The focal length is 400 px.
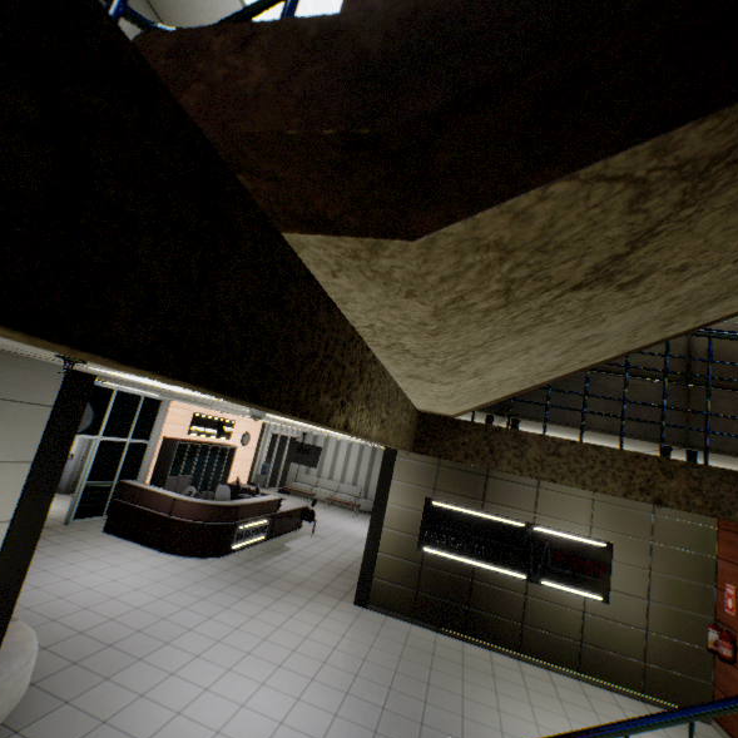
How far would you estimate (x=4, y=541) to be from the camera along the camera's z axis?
10.8ft

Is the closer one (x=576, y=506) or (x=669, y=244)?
(x=669, y=244)

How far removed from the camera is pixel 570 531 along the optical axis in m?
7.88

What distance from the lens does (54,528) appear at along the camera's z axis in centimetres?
883

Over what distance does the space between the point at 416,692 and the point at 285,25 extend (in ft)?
24.0

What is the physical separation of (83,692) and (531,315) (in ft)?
19.6

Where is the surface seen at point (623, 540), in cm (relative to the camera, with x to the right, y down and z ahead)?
(475, 321, 767)

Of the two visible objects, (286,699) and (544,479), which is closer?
(544,479)

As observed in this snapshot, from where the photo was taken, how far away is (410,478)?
8767mm

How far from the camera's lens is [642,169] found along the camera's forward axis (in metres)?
0.67

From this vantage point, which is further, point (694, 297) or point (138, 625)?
point (138, 625)

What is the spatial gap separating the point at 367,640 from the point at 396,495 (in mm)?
2688

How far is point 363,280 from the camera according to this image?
0.84m

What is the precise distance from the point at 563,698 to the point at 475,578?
6.92 ft

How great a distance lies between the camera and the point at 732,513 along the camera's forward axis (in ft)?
7.92

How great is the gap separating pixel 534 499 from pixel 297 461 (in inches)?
401

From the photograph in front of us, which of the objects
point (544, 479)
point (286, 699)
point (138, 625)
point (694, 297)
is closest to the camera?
point (694, 297)

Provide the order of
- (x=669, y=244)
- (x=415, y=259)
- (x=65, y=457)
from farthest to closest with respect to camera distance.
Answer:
1. (x=65, y=457)
2. (x=669, y=244)
3. (x=415, y=259)

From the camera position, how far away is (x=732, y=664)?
21.5 ft

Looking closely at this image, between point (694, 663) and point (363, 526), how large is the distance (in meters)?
11.3

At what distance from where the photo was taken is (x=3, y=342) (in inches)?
77.6

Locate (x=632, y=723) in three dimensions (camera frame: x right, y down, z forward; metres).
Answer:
(1.44, 1.94, 2.26)

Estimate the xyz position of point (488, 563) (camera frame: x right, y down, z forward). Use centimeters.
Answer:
(234, 382, 802)
